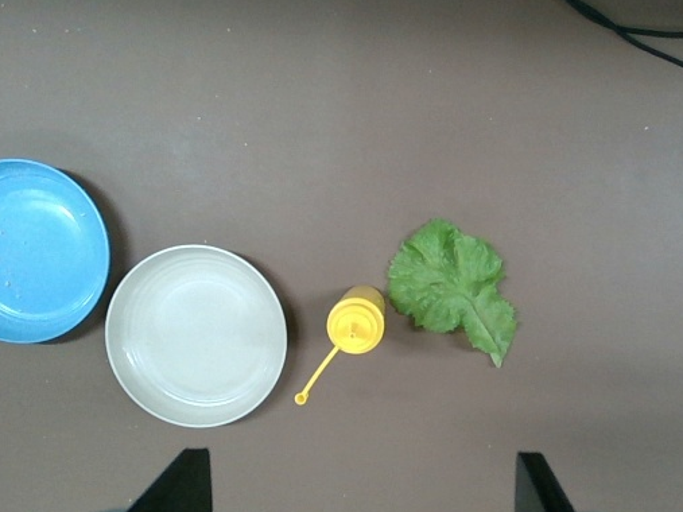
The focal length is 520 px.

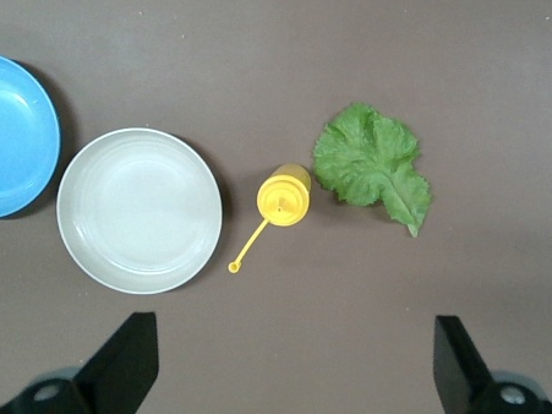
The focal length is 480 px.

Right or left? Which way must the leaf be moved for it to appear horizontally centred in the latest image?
Left.
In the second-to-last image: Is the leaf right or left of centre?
Right.
